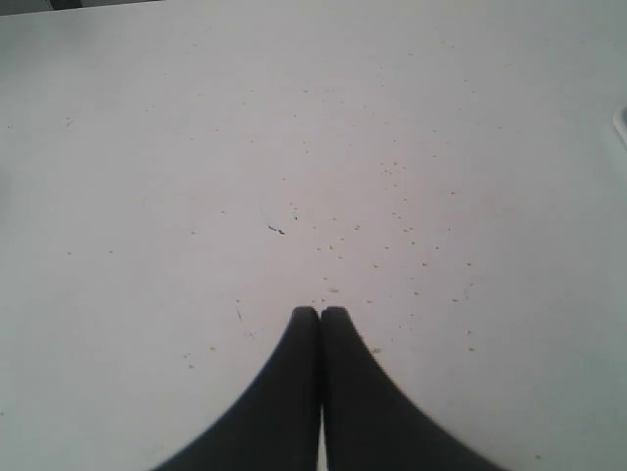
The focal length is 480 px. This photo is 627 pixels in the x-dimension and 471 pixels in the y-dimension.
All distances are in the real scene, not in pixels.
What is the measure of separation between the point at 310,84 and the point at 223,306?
260 millimetres

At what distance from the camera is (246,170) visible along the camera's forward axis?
1.244 ft

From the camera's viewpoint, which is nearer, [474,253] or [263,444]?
[263,444]

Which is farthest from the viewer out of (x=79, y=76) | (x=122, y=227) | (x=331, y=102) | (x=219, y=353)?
(x=79, y=76)

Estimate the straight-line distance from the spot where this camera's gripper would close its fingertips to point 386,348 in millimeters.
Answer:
148

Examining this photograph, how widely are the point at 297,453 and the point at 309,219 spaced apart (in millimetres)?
273

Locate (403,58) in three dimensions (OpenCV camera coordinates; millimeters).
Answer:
(92, -157, 490)

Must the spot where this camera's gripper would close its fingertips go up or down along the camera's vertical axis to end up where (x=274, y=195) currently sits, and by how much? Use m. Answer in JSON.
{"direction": "up", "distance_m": 0.045}

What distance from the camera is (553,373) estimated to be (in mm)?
240

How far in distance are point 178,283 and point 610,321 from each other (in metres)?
0.245

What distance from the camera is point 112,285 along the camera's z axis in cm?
30.4

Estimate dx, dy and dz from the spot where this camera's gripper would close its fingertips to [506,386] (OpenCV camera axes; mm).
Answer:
(93, 52, 118)

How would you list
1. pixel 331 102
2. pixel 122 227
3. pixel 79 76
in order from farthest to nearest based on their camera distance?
pixel 79 76
pixel 331 102
pixel 122 227

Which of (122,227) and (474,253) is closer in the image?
(474,253)

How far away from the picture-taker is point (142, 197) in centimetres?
36.4

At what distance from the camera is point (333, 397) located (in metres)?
0.079

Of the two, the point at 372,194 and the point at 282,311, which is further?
the point at 372,194

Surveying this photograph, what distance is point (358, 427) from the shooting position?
0.226ft

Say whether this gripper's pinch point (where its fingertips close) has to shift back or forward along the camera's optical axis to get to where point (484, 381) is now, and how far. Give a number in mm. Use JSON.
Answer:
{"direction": "forward", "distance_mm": 121}

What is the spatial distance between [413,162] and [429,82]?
0.399 feet

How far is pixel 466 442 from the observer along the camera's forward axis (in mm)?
221

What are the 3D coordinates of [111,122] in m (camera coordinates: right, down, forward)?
(-0.184, -0.084, 0.446)

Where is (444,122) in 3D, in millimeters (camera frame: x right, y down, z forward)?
(111, -77, 406)

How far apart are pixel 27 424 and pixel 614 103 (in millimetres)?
470

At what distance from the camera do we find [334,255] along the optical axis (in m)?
0.307

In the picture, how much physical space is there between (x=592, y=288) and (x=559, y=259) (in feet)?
0.080

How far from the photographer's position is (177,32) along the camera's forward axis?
0.579 m
